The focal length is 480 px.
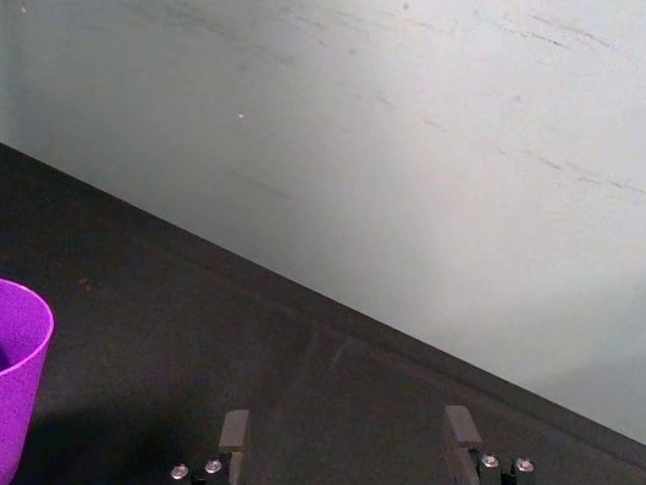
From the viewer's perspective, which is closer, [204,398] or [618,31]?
[204,398]

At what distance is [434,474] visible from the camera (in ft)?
0.99

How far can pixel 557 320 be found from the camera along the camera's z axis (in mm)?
684

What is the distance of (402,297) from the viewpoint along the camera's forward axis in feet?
2.44

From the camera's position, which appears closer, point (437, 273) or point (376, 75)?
point (376, 75)

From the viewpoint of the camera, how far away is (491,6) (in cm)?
57.4

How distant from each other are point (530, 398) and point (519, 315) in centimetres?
33.2

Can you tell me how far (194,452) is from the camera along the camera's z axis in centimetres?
26.4

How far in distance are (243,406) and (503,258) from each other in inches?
19.28

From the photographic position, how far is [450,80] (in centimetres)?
61.5

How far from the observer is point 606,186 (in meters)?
0.60

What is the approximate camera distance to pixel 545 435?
36.2 cm

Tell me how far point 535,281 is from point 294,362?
1.494 ft

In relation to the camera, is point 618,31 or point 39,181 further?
point 618,31

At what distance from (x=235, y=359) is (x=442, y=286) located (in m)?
0.46

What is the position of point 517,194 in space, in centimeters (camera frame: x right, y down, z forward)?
(25.6, -6.3, 64.0)

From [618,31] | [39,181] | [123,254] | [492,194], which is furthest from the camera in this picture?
[492,194]

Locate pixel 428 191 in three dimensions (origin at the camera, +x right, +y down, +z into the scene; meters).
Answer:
(0.146, -0.071, 0.673)

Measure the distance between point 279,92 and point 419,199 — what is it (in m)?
0.25

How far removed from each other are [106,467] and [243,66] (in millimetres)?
577

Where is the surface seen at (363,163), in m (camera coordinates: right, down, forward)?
(0.057, -0.113, 0.686)

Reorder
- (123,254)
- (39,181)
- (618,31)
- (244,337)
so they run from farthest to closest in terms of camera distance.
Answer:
(618,31)
(39,181)
(123,254)
(244,337)

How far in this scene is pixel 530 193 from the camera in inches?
24.95
